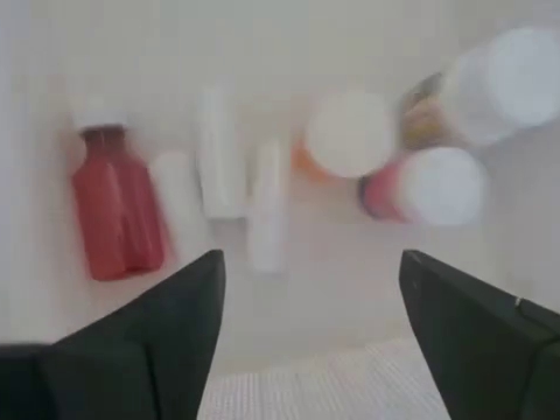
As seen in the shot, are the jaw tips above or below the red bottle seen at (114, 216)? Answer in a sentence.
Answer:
In the shot, the jaw tips are below the red bottle seen at (114, 216).
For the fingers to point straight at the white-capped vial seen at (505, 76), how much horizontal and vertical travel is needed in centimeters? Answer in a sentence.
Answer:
To line the gripper up with the white-capped vial seen at (505, 76), it should move 10.4cm to the right and 5.2cm up.
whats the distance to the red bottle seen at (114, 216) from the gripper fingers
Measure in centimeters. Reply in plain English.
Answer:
Distance from the fingertips to the red bottle seen at (114, 216): 15.3cm.
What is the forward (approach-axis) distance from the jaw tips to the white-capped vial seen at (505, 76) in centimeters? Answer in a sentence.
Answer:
The along-axis distance from the fingertips to the white-capped vial seen at (505, 76) works out to 10.0cm.
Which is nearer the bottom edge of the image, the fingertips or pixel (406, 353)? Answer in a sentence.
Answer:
Pixel (406, 353) is closer to the bottom edge than the fingertips.
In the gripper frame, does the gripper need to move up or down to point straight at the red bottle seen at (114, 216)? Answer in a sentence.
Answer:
To aim directly at the red bottle seen at (114, 216), the end effector must shift, in its own frame, down.
